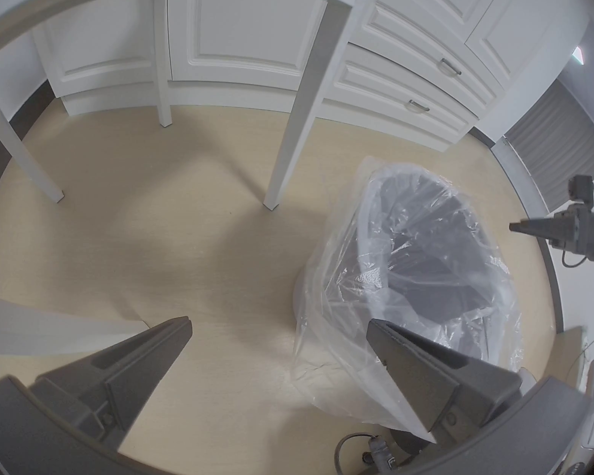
Query: How far away from the viewer does pixel (292, 125) sit (cm)?
Result: 22.8 cm
Query: Using depth, how far is pixel (275, 43) from pixel (193, 254) (cm)?
Result: 52.0 cm
Query: How far off is pixel (257, 223) from whoever took this picture (cm)?
Result: 37.9 cm
Query: If I'm looking through this camera, how far away is pixel (193, 254) (cm)?
Result: 31.6 cm
Query: Tell me how far into the scene pixel (275, 43) sits, measured from the camera. (in cm)
Result: 34.5 cm
Query: How far away does pixel (115, 128) sit from the point where this was shot (cm)?
Result: 34.8 cm
